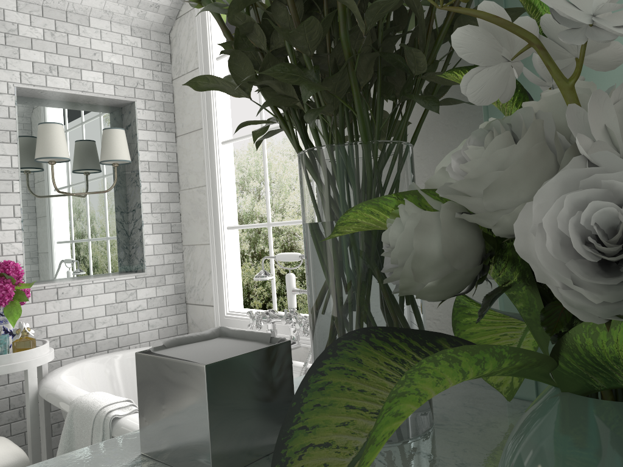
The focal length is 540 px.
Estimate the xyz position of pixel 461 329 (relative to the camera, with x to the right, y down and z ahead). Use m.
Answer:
(0.16, 0.13, 0.57)

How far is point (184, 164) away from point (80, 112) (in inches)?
27.9

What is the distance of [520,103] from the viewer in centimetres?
39

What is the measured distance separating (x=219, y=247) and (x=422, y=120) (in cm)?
278

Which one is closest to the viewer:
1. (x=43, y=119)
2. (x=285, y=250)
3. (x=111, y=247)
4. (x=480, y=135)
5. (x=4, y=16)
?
(x=480, y=135)

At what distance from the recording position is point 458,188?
0.34 meters

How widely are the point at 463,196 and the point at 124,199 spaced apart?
3447 mm

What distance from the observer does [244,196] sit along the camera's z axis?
11424 millimetres

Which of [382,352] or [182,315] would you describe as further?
[182,315]

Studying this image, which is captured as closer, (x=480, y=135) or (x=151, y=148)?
(x=480, y=135)

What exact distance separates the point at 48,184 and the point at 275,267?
772cm

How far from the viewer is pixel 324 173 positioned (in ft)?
1.83

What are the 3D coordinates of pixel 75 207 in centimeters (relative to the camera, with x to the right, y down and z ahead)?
(-145, -2, 330)

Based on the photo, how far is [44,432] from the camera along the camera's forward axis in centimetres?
267

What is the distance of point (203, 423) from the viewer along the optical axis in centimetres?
49

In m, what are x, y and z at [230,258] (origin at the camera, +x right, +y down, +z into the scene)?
(-0.49, 0.29, 3.27)

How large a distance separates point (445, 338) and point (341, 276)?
17 centimetres

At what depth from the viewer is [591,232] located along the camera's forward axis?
0.29 m

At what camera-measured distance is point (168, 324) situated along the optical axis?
3474 millimetres

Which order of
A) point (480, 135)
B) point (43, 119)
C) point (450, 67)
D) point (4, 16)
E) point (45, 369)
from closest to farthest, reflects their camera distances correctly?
1. point (480, 135)
2. point (450, 67)
3. point (45, 369)
4. point (4, 16)
5. point (43, 119)

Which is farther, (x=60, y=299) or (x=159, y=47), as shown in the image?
(x=159, y=47)

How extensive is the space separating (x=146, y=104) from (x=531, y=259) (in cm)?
348

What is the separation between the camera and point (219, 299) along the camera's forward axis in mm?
3294
